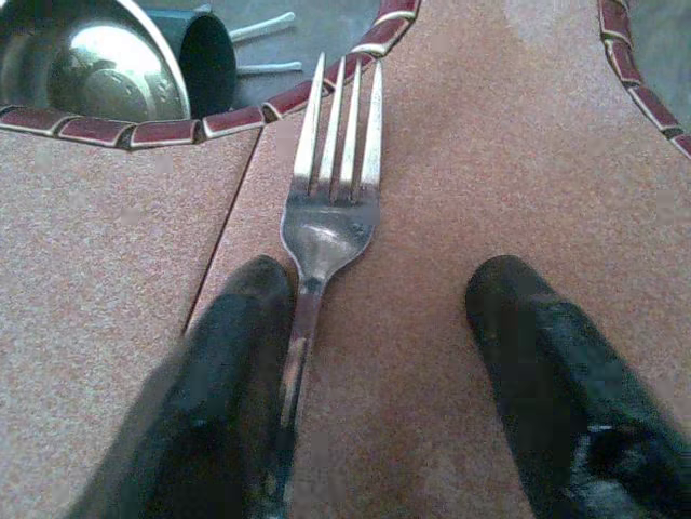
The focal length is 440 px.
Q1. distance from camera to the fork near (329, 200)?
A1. The fork near (329, 200) sits about 11.2 centimeters away.

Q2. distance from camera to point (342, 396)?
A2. Point (342, 396) sits about 9.4 centimeters away.

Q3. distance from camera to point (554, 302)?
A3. Point (554, 302) sits about 7.9 centimeters away.

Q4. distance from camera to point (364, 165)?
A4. Point (364, 165) sits about 11.7 centimeters away.

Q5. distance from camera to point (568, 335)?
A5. Point (568, 335) sits about 6.8 centimeters away.

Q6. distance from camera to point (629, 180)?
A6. Point (629, 180) sits about 11.9 centimeters away.

